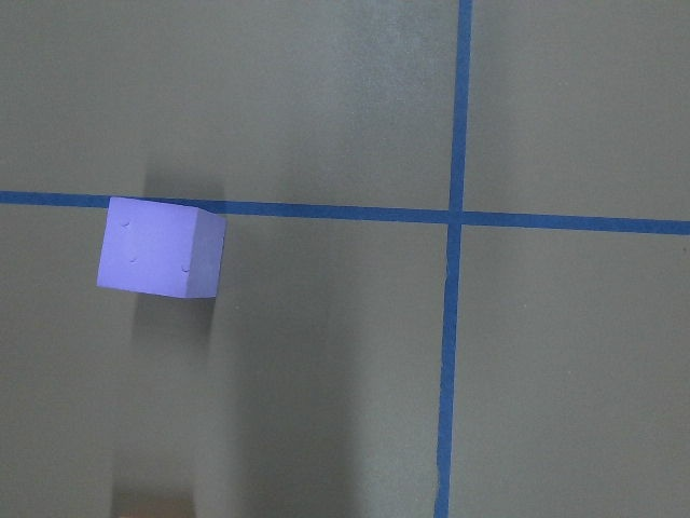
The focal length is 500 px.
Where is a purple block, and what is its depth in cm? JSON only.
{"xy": [162, 247], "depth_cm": 32.8}
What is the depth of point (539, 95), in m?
0.377
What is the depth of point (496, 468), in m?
0.361
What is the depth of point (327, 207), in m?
0.382
